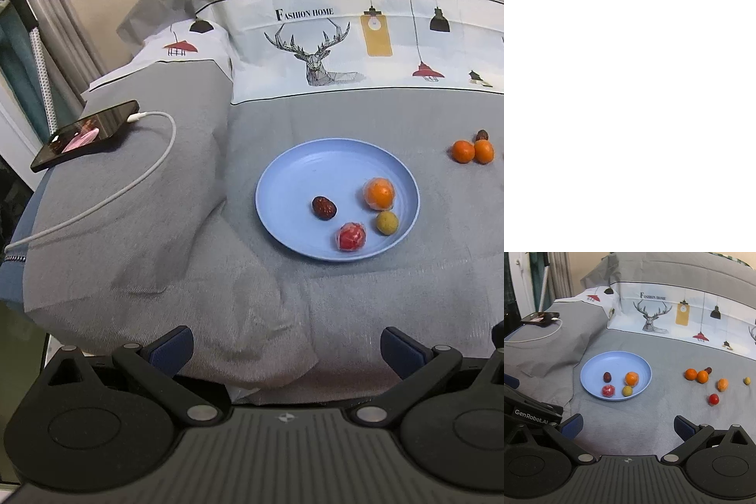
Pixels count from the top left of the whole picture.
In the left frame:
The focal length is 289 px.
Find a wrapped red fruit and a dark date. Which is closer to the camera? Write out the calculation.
Wrapped red fruit: at (351, 237), depth ≈ 29.3 cm
Dark date: at (322, 207), depth ≈ 32.5 cm
Comparison: 29.3 < 32.5
Closer to the camera: wrapped red fruit
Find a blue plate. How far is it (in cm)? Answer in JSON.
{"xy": [298, 170], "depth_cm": 37.4}
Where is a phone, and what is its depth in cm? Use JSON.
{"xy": [84, 135], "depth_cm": 24.1}
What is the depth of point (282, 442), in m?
0.051
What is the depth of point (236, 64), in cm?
52.7
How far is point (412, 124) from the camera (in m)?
0.413
